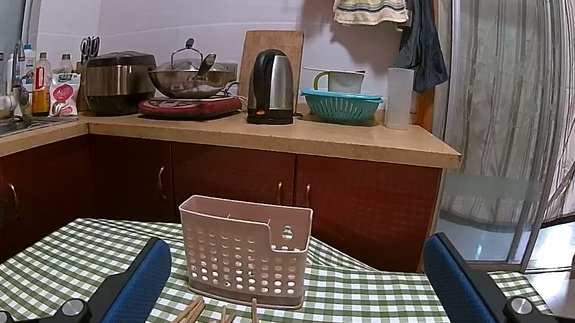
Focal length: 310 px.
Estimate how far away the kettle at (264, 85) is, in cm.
97.2
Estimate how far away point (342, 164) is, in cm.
77.5
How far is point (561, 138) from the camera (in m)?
1.220
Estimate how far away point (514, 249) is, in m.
1.416
